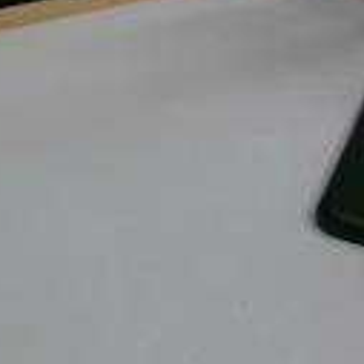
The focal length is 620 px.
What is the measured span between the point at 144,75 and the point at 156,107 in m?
0.040

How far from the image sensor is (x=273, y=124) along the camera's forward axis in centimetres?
35.1

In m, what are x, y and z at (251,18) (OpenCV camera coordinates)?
(0.047, -0.119, 0.480)

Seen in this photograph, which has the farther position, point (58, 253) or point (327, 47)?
point (327, 47)

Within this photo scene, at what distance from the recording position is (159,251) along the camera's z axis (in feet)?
0.842

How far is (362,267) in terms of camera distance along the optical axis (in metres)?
0.262

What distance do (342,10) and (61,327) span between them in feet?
1.231

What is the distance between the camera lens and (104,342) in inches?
8.40

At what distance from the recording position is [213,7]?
0.495m

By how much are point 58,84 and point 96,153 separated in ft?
0.260

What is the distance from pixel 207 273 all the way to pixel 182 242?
0.066 ft

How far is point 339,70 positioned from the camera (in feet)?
1.359

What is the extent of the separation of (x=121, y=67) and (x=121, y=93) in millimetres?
36

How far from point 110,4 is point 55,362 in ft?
1.321

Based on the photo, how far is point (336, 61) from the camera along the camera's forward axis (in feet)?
1.394

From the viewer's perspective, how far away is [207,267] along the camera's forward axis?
25.1 cm

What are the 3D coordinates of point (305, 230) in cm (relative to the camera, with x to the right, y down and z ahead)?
(5.0, 2.1, 27.8)

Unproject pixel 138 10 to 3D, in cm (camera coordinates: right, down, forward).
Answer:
(-3.4, -13.0, 48.0)

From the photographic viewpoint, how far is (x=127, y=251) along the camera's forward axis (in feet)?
0.834
